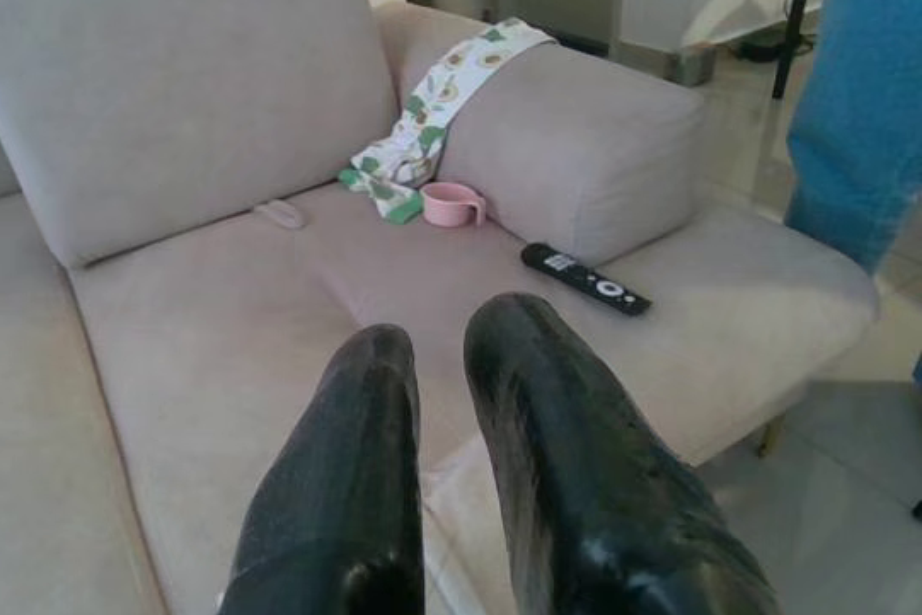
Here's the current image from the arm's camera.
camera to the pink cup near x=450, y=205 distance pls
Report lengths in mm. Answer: It's about 950 mm away.
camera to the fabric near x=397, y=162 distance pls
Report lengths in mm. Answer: It's about 1066 mm away.
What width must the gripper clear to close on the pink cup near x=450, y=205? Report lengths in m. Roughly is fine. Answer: I'd put it at 0.08 m.
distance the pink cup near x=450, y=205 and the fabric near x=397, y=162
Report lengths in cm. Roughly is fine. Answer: I'd say 16 cm.
